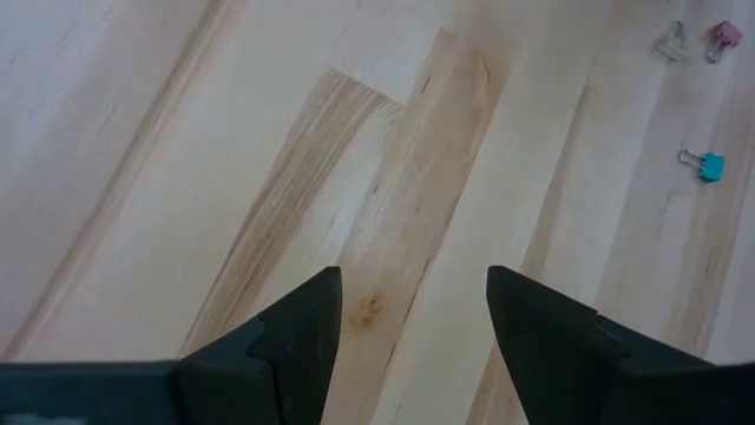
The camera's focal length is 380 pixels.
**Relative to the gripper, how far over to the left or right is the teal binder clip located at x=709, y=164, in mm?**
183mm to the right.

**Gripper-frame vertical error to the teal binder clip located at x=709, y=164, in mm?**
About 8mm up.

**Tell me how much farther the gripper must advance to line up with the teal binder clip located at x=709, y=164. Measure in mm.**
Something like 123mm.

